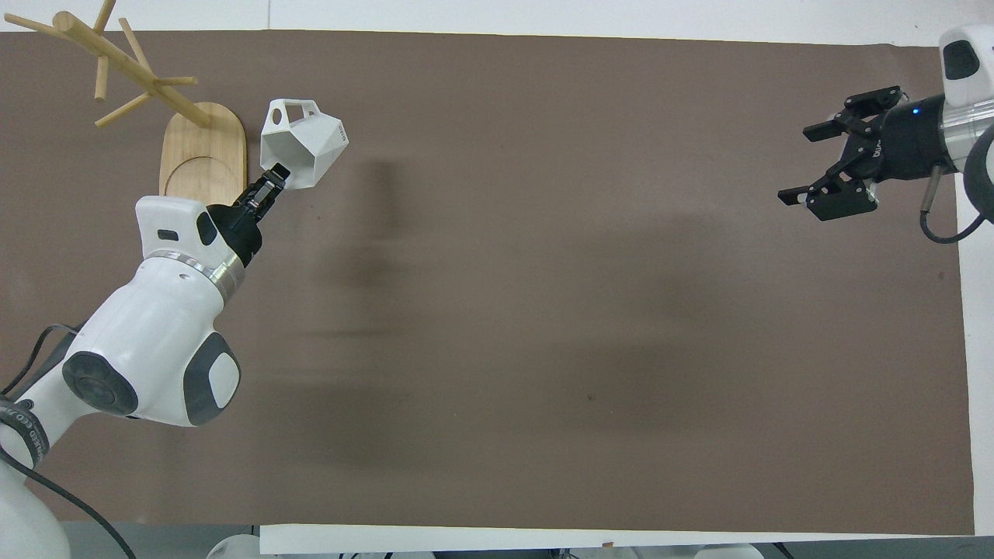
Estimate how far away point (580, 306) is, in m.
0.849
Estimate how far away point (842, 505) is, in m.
0.824
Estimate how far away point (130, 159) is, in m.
0.875
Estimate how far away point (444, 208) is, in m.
0.861
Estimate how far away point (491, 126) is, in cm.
87.6
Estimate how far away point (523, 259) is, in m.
0.855
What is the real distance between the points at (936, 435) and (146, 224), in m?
1.130
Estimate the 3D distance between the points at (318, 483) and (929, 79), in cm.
119.5
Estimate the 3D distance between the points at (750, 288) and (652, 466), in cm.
32.4
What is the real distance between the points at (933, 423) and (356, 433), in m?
0.916
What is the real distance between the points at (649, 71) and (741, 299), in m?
0.405
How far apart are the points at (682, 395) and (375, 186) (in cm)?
59.9
